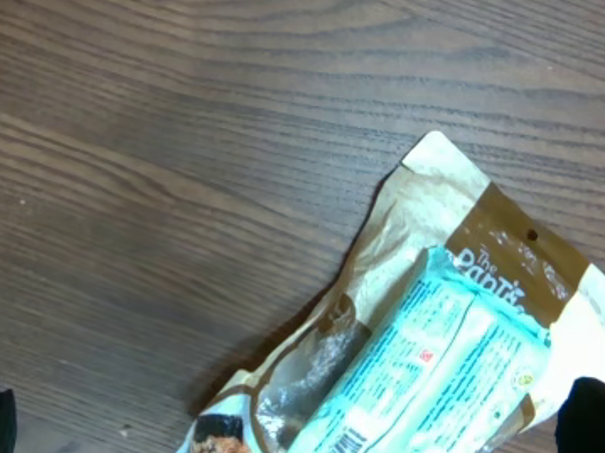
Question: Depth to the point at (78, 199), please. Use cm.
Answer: It's roughly 29.0 cm from the lens.

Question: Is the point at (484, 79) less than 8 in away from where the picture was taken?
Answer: No

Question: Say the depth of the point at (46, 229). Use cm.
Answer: About 29.0 cm.

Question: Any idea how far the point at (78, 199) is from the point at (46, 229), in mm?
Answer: ~24 mm

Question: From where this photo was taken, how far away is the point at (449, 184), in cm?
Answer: Depth: 29.6 cm.

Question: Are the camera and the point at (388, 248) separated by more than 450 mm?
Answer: No

